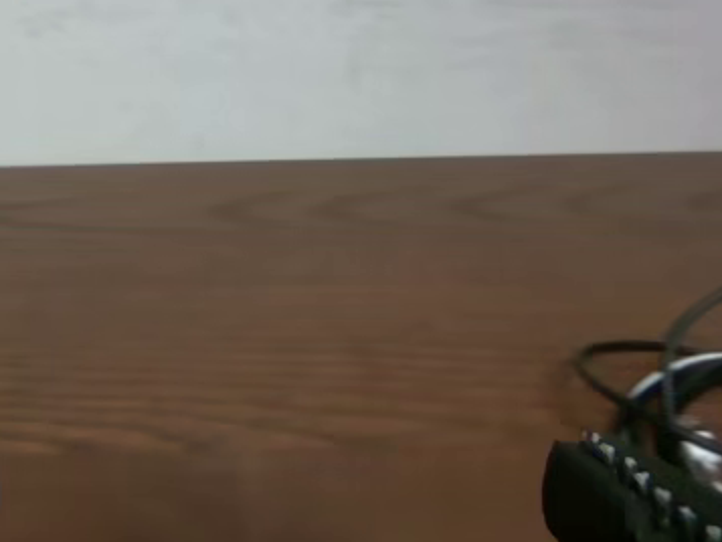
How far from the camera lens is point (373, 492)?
12.02 inches

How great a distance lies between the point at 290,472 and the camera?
0.311 m

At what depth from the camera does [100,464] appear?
30.4 cm

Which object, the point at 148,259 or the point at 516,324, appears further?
the point at 148,259

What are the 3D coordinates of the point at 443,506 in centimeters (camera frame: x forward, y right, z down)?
(30.3, 3.5, 10.4)

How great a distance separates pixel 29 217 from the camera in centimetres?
50.2

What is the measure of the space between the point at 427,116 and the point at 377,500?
40.1 centimetres

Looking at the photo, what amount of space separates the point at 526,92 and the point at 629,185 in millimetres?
121

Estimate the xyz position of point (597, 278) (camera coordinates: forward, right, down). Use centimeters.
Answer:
(47.2, 15.8, 0.4)

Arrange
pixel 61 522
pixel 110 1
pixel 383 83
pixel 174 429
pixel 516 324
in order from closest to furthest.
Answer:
pixel 61 522
pixel 174 429
pixel 516 324
pixel 110 1
pixel 383 83

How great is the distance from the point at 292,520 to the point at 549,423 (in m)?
0.142

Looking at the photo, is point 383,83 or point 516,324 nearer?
point 516,324

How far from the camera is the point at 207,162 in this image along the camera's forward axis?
60.5 centimetres

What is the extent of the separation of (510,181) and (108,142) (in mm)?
367

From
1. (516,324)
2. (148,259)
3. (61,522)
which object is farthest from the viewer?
(148,259)

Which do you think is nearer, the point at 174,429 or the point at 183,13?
the point at 174,429

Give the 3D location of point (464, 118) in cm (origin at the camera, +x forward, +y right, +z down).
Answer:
(62.1, 9.3, -14.2)

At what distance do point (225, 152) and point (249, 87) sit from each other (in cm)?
6.7

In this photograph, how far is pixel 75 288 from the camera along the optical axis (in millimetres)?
424

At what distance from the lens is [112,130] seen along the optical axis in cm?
57.8

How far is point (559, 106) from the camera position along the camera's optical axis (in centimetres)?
62.7

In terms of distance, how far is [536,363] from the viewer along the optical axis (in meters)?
0.391

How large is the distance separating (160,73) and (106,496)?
391 millimetres
